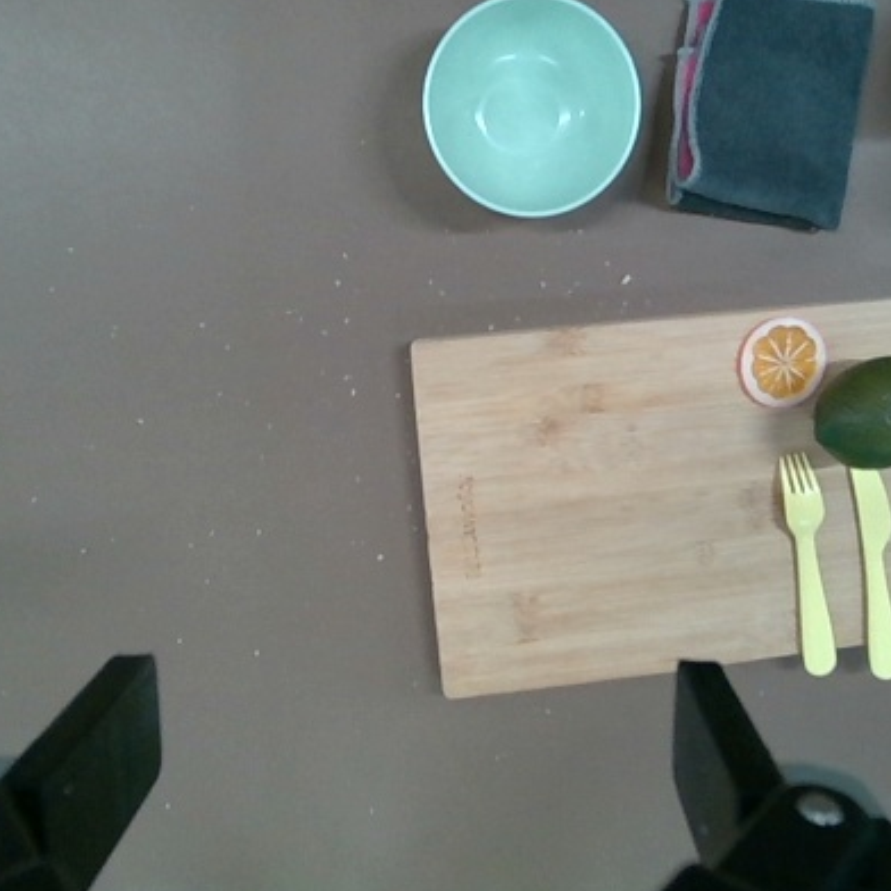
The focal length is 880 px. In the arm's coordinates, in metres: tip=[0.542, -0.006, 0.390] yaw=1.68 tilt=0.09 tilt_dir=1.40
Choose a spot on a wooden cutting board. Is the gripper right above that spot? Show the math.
Wooden cutting board: pixel (610, 544)
Spot straight below the gripper: (404, 368)
Offset right in the image ≈ 0.129 m
Offset up in the image ≈ -0.116 m
Image right, in the arm's axes = (cos(yaw), sin(yaw)) = (cos(1.68), sin(1.68)) = (-0.109, 0.994)
Image up, in the arm's axes = (-sin(yaw), cos(yaw)) = (-0.994, -0.109)
Move = offset right · image right + offset up · image up = 0.129 · (-0.109, 0.994) + (-0.116) · (-0.994, -0.109) = (0.101, 0.141) m
Goal = tip + move = (0.542, -0.006) + (0.101, 0.141) = (0.643, 0.135) m
Distance to move = √(0.101² + 0.141²) = 0.173 m
Lined up (within 0.02 m)? 0.173 ≥ 0.02, so no
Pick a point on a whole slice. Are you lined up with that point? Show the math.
Whole slice: pixel (783, 355)
Spot straight below the gripper: (404, 368)
Offset right in the image ≈ 0.237 m
Offset up in the image ≈ 0.005 m
Image right, in the arm's axes = (cos(yaw), sin(yaw)) = (cos(1.68), sin(1.68)) = (-0.109, 0.994)
Image up, in the arm's axes = (-sin(yaw), cos(yaw)) = (-0.994, -0.109)
Move = offset right · image right + offset up · image up = 0.237 · (-0.109, 0.994) + 0.005 · (-0.994, -0.109) = (-0.031, 0.235) m
Goal = tip + move = (0.542, -0.006) + (-0.031, 0.235) = (0.511, 0.229) m
Distance to move = √((-0.031)² + 0.235²) = 0.237 m
Lined up (within 0.02 m)? 0.237 ≥ 0.02, so no
